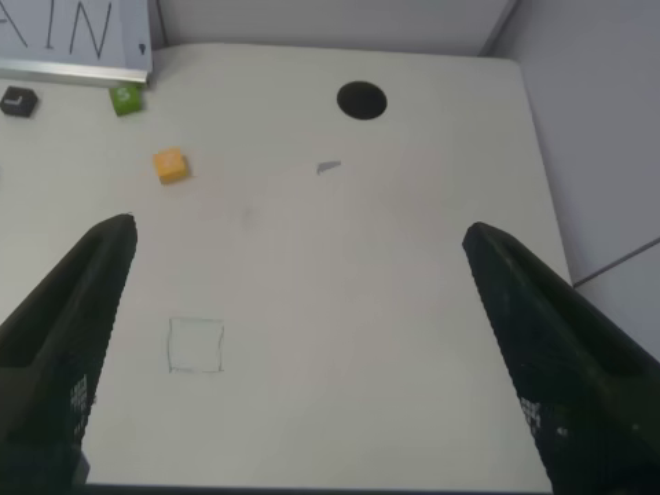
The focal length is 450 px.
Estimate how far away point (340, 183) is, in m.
0.477
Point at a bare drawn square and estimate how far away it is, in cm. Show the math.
Location: (195, 345)
Edge pixels: (167, 345), (222, 345)
Apparent span = 222 - 167 = 55 px
Physical span ≈ 5.0 cm
Distance from the camera = focal length * physical span / apparent span = 450 * 5.0 / 55 = 40.9 cm
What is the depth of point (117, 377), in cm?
39.1
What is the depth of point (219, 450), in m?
0.369
